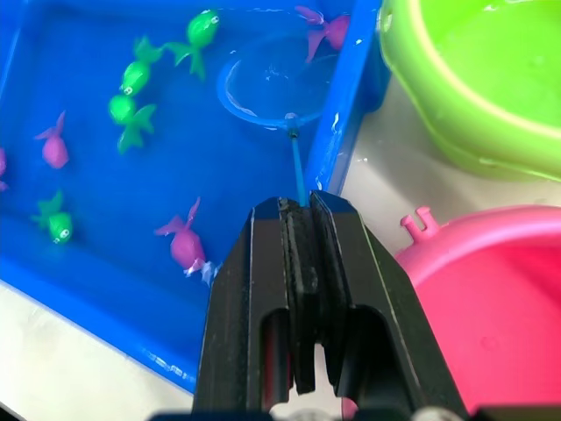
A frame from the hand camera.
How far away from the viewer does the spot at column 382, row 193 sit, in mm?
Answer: 184 mm
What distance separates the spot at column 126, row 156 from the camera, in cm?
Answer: 22 cm
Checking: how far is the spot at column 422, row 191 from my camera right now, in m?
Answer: 0.18 m
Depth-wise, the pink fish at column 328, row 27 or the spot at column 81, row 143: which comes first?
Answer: The pink fish at column 328, row 27
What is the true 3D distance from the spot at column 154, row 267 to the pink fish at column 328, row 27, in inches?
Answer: 7 in
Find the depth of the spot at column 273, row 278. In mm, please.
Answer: 62 mm
